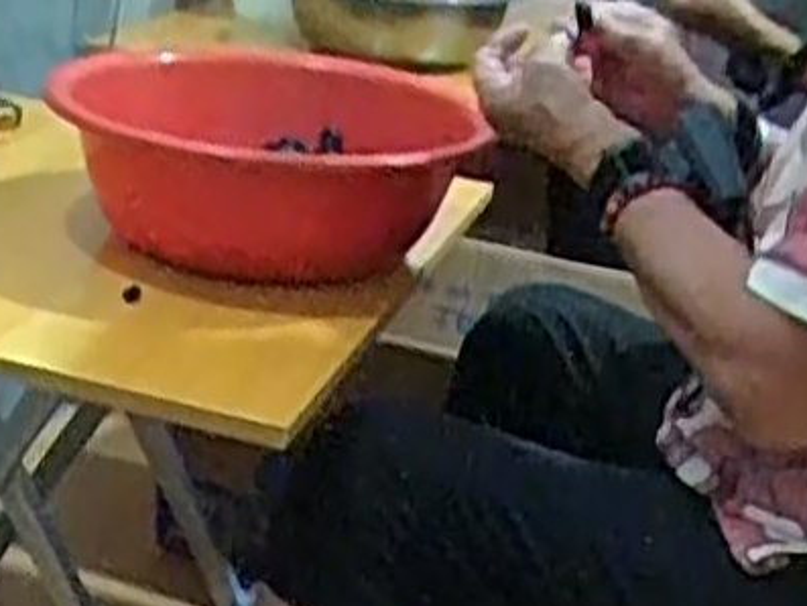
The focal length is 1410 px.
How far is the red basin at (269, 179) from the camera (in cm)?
106.3
